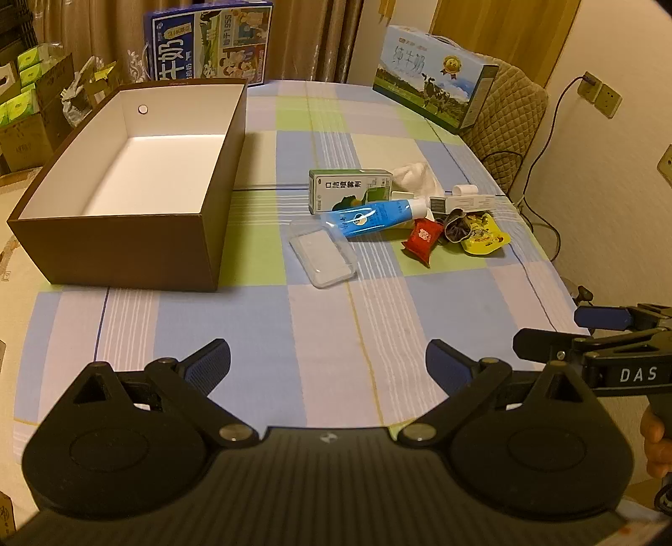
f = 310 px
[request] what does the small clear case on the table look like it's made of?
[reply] clear plastic
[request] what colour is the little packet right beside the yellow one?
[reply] the little packet is red.
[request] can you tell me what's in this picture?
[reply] a black gripper is in front of a table with a checked cloth, holding a big open box and a small pile of household items, with cartons in the background.
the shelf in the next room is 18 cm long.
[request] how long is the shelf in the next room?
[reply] 18 cm
[request] Checking: how far is the green-white carton at (348,189) from my camera right now? Answer in mm. A rough figure will do. Format: JSON
[reply] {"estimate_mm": 410}
[request] checking depth order, the white cloth at (415,177) or the padded chair at (508,122) nearer the camera? Format: JSON
[reply] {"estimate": "white cloth"}
[request] Which object has the greater depth, the open brown box at (125,251) or the blue tube at (370,219)? Format: JSON
[reply] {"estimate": "blue tube"}
[request] What's the camera depth reading for the dark scrunchie at (457,227)? Answer in mm. A rough figure will do. Format: JSON
[reply] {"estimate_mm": 409}
